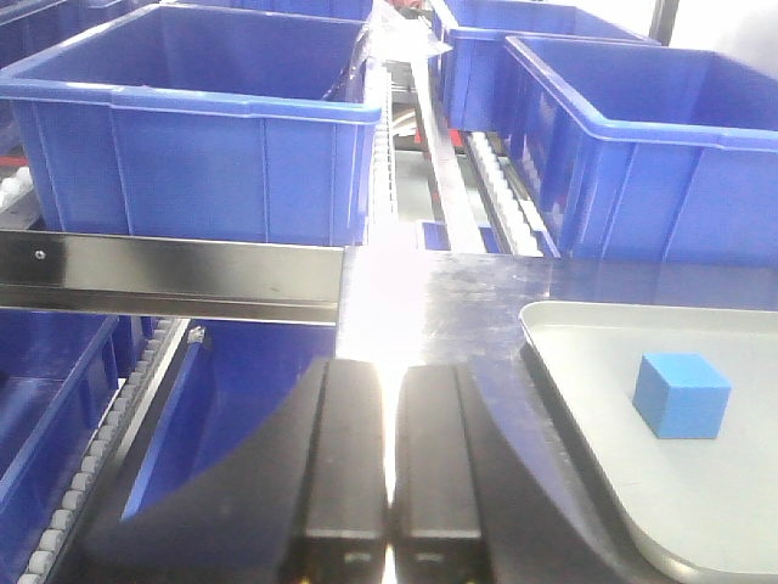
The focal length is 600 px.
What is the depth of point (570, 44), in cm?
90.9
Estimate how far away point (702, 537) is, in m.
0.29
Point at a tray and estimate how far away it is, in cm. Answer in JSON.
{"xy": [584, 335], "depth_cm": 45.4}
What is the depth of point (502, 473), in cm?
8.6
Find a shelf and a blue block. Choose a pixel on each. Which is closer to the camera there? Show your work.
Shelf: pixel (172, 275), depth ~ 61.4 cm
Blue block: pixel (681, 392), depth ~ 33.3 cm
Compare the depths: 33.3 < 61.4
Closer: blue block
